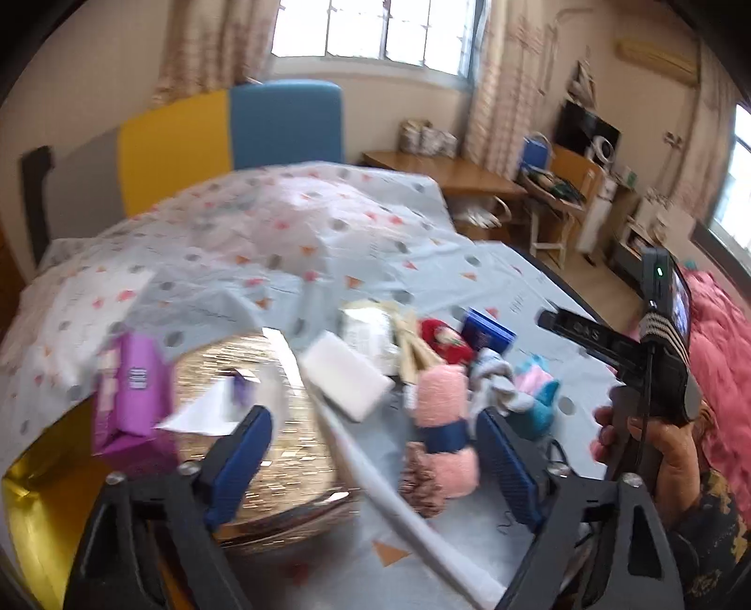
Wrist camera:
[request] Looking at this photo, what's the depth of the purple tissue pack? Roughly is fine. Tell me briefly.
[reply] The purple tissue pack lies at roughly 6 inches from the camera.
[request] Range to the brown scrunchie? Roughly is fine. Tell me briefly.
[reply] The range from the camera to the brown scrunchie is 9 inches.
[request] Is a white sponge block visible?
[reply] Yes
